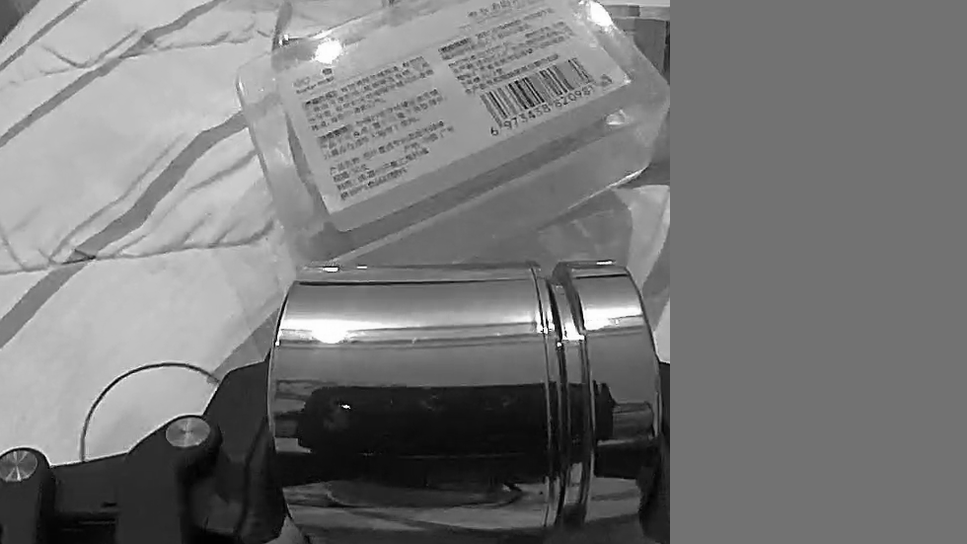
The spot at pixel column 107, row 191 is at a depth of 16.9 cm.
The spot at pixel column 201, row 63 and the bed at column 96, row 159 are 5.3 cm apart.
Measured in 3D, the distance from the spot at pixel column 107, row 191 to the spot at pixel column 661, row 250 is 15.2 cm.
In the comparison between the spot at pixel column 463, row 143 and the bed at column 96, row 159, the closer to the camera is the spot at pixel column 463, row 143.
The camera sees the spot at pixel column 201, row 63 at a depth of 20.3 cm.
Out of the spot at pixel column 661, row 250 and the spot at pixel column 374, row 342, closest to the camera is the spot at pixel column 374, row 342.
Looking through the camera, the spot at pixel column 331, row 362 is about 8.5 cm away.
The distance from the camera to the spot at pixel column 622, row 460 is 7.6 cm.
